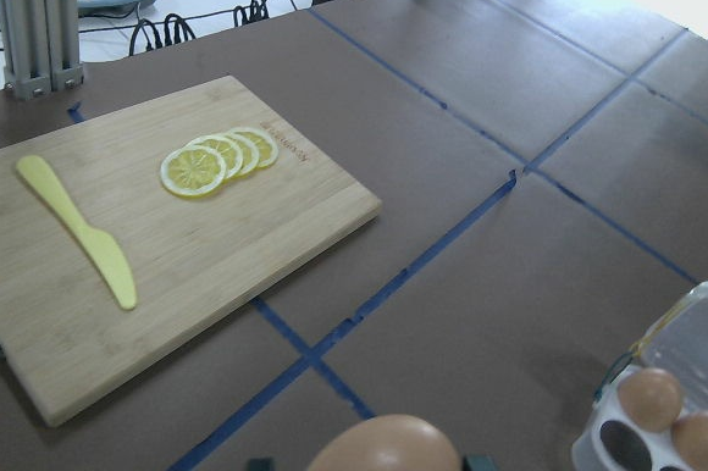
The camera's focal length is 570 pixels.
Planning a pinch grasp on the egg at 650,394: how wide is it?
A: 4.7 centimeters B: 2.4 centimeters C: 9.2 centimeters
A
What's the camera's distance to the egg at 650,394?
A: 42.2 centimeters B: 19.9 centimeters
A
